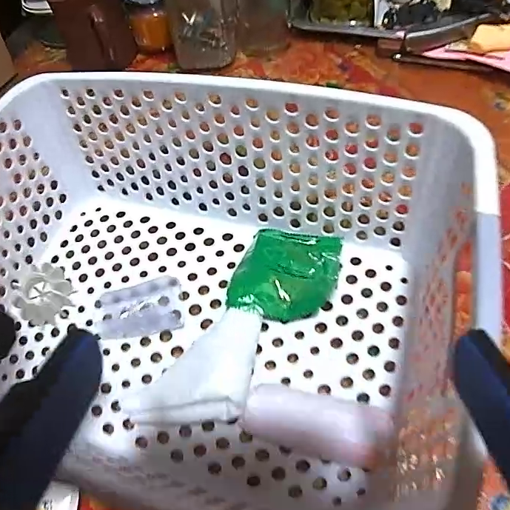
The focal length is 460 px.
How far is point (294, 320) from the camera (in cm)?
27.3
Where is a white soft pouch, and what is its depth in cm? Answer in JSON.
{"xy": [212, 371], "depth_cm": 22.9}
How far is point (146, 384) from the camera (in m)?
0.250
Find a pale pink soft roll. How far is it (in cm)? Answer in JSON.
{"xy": [320, 425], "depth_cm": 21.0}
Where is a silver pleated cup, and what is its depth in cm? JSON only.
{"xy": [43, 289], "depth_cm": 30.1}
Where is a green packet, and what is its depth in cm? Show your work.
Pixel: (286, 270)
Endpoints: (234, 270), (337, 284)
Size in pixels = sqrt((337 - 234)^2 + (284 - 270)^2) = 104 px
Physical size: about 6.5 cm
Distance from the camera = focal length * physical size / size in pixels = 460 * 6.5 / 104 = 28.8 cm
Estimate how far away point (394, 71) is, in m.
0.461
